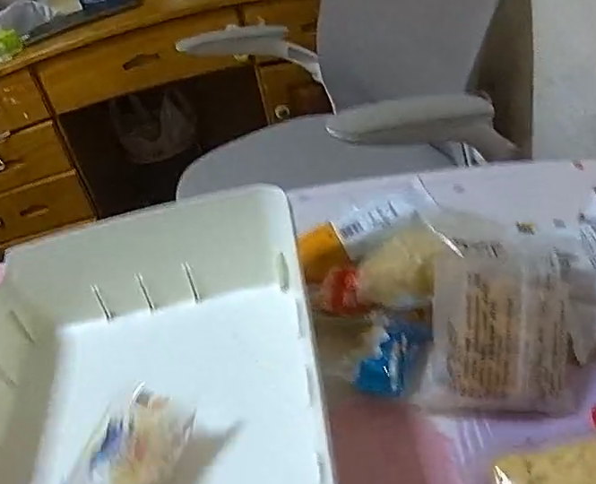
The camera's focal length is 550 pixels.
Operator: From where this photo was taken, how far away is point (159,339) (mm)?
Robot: about 403 mm
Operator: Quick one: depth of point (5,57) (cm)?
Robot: about 118.6 cm
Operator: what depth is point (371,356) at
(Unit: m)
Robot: about 0.331 m
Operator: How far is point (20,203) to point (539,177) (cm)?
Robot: about 128.7 cm
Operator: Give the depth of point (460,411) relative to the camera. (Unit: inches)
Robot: about 12.6 in
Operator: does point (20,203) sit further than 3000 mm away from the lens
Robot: no
